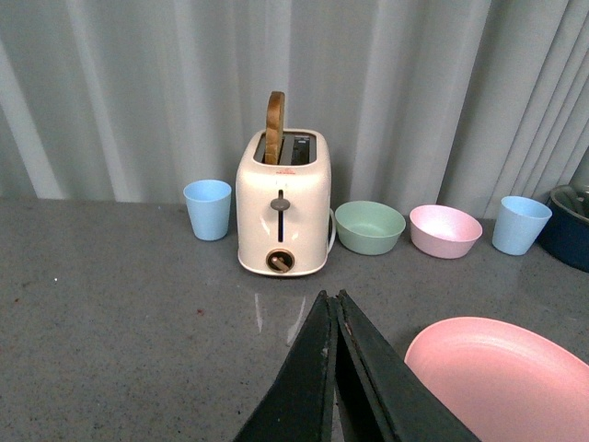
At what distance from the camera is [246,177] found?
477 millimetres

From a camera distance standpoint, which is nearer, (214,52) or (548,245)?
(214,52)

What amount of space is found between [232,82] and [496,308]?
549 millimetres

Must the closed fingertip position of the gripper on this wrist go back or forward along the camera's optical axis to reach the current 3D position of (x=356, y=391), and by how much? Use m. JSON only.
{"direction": "back", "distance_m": 0.031}

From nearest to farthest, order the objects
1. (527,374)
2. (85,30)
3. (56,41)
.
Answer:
1. (527,374)
2. (85,30)
3. (56,41)

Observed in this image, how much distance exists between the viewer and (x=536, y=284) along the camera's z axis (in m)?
0.565

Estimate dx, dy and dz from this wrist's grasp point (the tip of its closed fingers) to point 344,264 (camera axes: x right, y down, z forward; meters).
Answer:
(0.072, 0.040, 0.491)

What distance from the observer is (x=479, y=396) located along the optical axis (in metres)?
0.389

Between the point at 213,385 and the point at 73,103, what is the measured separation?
0.571 meters

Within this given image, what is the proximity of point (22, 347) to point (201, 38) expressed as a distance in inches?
19.15

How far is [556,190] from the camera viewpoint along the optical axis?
0.667m

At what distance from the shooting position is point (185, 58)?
1.869ft

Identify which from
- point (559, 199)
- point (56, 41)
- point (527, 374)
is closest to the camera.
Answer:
point (527, 374)

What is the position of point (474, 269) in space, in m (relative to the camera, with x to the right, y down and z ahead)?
(0.292, 0.070, 0.594)

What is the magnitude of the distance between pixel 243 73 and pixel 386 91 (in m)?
0.246

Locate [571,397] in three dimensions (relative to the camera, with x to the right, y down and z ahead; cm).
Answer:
(29.4, 18.1, 38.5)

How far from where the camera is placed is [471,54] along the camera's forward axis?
0.560 meters

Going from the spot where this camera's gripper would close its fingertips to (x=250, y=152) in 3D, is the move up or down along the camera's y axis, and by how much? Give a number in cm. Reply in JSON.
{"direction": "up", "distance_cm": 13.0}

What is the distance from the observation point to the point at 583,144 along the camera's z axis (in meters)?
0.640

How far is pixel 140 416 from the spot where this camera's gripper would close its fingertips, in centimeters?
34.7

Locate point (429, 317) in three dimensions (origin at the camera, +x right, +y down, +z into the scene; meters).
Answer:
(0.183, 0.123, 0.498)

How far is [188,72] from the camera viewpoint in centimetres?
58.2

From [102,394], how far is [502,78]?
0.705 m

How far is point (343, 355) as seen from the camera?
78 millimetres

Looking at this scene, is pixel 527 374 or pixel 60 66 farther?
pixel 60 66

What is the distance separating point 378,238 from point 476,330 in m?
0.200

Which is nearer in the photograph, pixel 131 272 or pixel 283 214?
pixel 283 214
